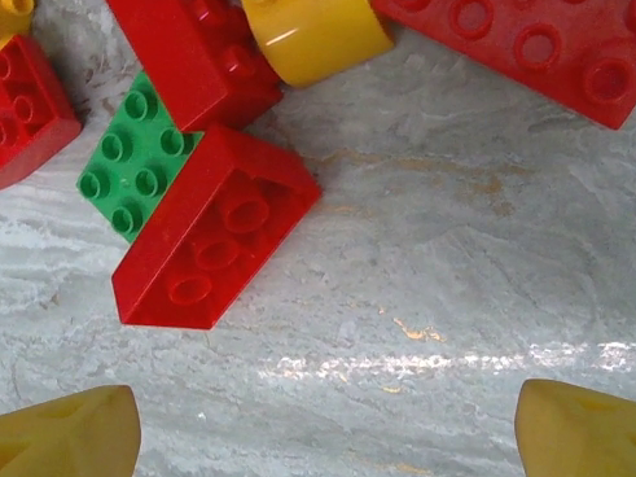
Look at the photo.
The distance between the lens and the spot at column 176, row 86 is thirteen centimetres.
As far as I can tell, the spot at column 573, row 473 is eight centimetres from the camera.
Between the spot at column 481, row 21 and the spot at column 342, row 398, the greater distance from the camera belongs to the spot at column 342, row 398.
The distance between the camera and the spot at column 368, row 460 comes out to seventeen centimetres.
Straight-line distance, the spot at column 564, row 323 to the spot at column 342, row 398: seven centimetres.
